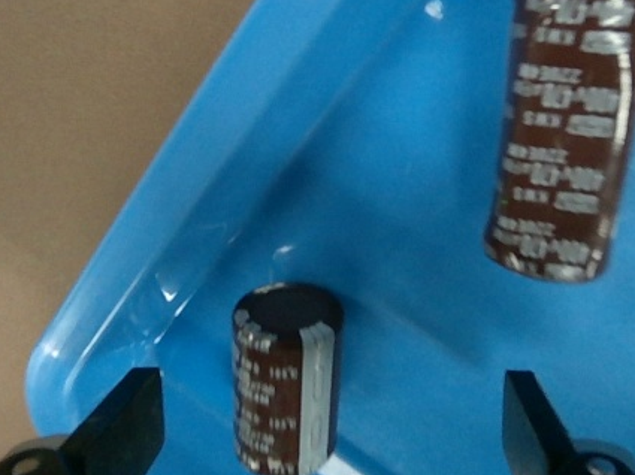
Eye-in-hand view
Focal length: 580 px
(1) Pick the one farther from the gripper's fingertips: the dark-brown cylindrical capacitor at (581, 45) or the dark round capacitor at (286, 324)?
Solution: dark-brown cylindrical capacitor
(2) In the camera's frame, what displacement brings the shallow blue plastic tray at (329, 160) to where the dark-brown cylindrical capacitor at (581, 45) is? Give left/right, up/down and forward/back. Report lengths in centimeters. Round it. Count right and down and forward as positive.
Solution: [5, -2, -4]
